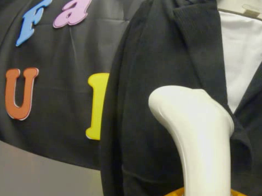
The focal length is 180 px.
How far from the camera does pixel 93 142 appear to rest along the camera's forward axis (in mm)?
768

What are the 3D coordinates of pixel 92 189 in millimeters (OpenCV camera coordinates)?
(-110, 215, 339)

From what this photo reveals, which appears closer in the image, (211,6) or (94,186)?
(211,6)

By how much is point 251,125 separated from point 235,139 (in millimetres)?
36

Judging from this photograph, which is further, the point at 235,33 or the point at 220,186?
the point at 235,33

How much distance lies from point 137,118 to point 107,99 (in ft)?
0.257

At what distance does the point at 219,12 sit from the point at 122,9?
2.110ft

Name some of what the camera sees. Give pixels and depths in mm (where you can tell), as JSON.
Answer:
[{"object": "white shirt", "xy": [246, 52], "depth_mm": 212}, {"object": "grey tabletop", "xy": [31, 188]}, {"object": "garment steamer", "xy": [201, 161], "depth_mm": 99}, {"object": "pale hanger", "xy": [247, 3]}]

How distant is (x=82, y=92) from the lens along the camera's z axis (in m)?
0.772

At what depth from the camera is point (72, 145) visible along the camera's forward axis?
0.792 m

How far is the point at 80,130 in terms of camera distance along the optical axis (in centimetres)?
78.0

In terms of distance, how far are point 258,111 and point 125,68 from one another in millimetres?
211

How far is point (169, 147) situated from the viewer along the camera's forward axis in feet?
0.718

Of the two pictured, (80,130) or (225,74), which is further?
(80,130)

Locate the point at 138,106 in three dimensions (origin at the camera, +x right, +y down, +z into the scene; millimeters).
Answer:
(10, 13, 240)

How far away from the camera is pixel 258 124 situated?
7.37 inches

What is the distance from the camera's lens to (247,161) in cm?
17.8

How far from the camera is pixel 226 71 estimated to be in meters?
0.215
